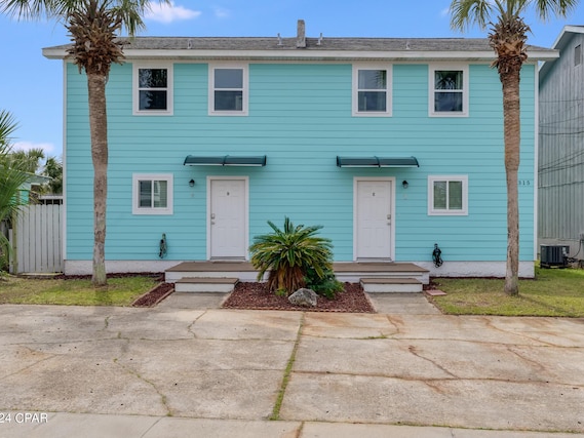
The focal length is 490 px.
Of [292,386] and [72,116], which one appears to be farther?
[72,116]

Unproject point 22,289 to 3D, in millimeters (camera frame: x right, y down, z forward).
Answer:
(-5408, 1419, 9854)

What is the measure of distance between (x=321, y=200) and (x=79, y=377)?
8161 millimetres

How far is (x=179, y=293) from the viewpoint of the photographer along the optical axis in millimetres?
9562

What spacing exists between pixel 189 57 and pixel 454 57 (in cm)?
646

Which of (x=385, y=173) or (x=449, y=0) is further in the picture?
(x=385, y=173)

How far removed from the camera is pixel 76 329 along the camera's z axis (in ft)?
21.7

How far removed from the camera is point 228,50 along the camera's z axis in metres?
11.8

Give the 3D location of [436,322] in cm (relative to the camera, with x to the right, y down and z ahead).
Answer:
(217, 156, 725)

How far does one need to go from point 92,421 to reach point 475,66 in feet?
38.0

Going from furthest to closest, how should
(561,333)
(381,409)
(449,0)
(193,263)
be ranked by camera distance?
(193,263)
(449,0)
(561,333)
(381,409)

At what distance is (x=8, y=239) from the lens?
1219cm

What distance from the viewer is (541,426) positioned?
12.0 ft

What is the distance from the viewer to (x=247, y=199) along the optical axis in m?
12.2

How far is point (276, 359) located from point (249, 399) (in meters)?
1.18

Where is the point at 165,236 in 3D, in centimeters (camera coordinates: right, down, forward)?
(-312, 43, 1210)

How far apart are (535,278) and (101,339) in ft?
33.7

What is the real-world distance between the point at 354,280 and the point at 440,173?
366 cm

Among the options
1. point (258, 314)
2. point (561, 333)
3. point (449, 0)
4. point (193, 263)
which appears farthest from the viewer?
point (193, 263)

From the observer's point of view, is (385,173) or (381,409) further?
(385,173)

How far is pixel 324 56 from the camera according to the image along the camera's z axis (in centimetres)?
1192

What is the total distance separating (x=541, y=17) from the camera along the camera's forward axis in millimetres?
9163

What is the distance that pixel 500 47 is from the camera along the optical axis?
912cm
